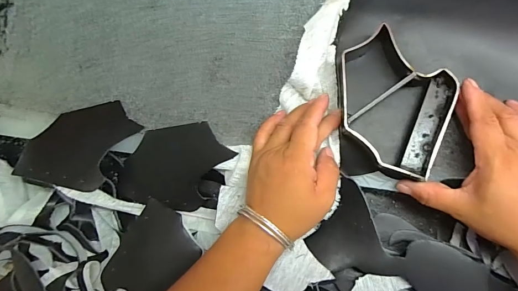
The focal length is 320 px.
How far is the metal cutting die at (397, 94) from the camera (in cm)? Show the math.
Endpoints: (385, 23), (386, 175)
Real size ≈ 15.2 cm
Size in pixels = sqrt((386 - 385)^2 + (175 - 23)^2) = 152 px
Distance = focal length * real size / size in pixels = 320 * 15.2 / 152 = 32.0 cm
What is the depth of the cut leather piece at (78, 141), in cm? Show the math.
Endpoints: (112, 101), (50, 186)
Real size ≈ 12.1 cm
Size in pixels = sqrt((112 - 50)^2 + (186 - 101)^2) = 105 px
Distance = focal length * real size / size in pixels = 320 * 12.1 / 105 = 36.9 cm
